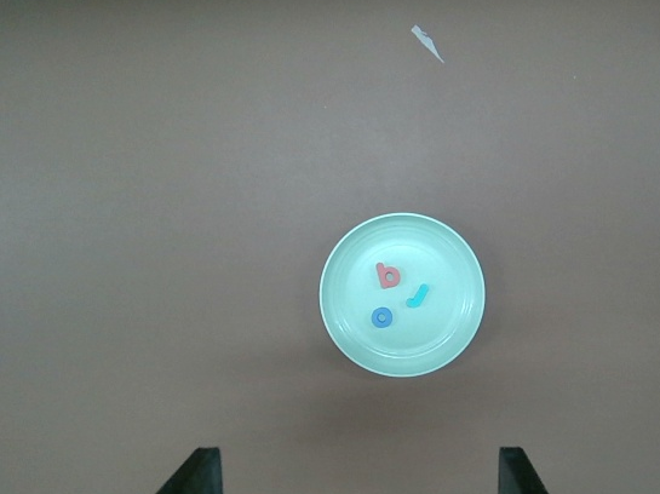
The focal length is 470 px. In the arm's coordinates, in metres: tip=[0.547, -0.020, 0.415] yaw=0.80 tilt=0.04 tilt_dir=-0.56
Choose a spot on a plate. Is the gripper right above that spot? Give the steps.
Plate: pixel (402, 281)
Going straight down, the gripper lands at: (380, 286)
Error right in the picture ≈ 0.027 m
Error up in the picture ≈ 0.005 m
Picture right, in the arm's axes = (cos(yaw), sin(yaw)) = (cos(0.80), sin(0.80)) = (0.697, 0.717)
Picture up, in the arm's axes = (-sin(yaw), cos(yaw)) = (-0.717, 0.697)
Move = error right × picture right + error up × picture up = 0.027 × (0.697, 0.717) + 0.005 × (-0.717, 0.697) = (0.015, 0.023) m
Target = tip + move = (0.547, -0.020) + (0.015, 0.023) = (0.562, 0.003) m
Length of the move = √(0.015² + 0.023²) = 0.027 m
Lined up (within 0.02 m)? 0.027 ≥ 0.02, so no
